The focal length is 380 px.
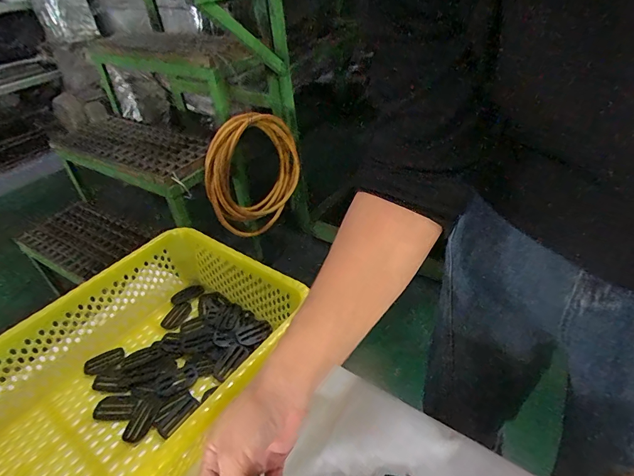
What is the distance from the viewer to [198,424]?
32.0 centimetres

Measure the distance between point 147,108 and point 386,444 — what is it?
1.837 metres

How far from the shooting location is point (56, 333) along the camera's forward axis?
43.9 centimetres

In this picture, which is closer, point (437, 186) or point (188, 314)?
point (188, 314)

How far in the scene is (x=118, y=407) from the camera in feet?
1.380

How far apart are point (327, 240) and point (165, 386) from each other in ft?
3.835

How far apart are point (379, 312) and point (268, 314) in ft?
0.656

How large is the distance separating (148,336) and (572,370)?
1.663 feet

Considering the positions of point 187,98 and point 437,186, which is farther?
point 187,98

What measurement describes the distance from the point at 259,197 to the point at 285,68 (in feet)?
1.376

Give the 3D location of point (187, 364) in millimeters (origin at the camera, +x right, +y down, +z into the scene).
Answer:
(-153, 149, 453)

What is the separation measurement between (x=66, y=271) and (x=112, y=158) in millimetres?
386

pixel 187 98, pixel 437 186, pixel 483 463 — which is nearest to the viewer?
pixel 483 463

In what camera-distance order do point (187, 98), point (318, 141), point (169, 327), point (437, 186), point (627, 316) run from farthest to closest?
1. point (187, 98)
2. point (318, 141)
3. point (437, 186)
4. point (169, 327)
5. point (627, 316)

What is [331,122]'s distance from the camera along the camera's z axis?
1.404 metres

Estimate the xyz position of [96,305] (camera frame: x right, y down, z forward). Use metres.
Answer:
(-0.269, 0.083, 0.470)

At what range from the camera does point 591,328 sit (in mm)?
361

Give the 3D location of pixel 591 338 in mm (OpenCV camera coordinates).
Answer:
(264, 97, 369)

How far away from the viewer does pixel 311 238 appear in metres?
1.517

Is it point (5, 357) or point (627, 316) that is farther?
point (5, 357)

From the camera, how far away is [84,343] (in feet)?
1.544

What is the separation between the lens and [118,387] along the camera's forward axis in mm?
438

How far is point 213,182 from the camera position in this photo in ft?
3.709
